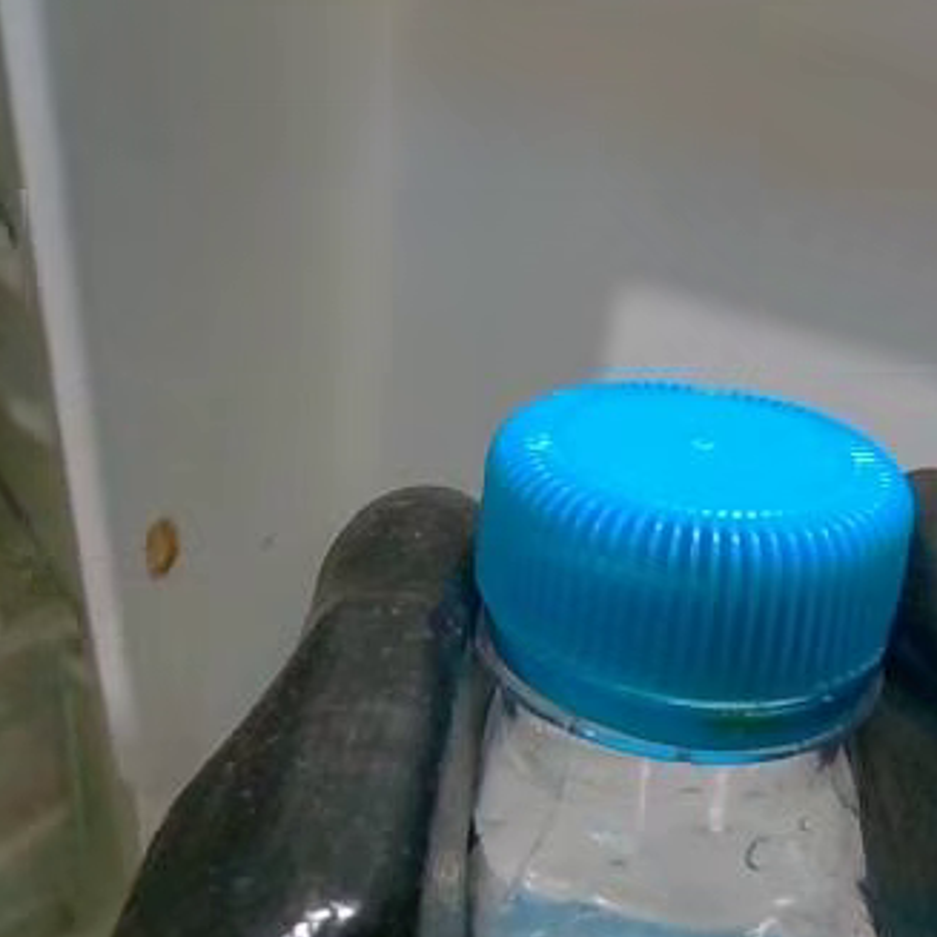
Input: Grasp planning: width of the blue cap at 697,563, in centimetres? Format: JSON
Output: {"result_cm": 2.8}
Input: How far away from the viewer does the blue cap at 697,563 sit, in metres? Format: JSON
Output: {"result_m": 0.068}
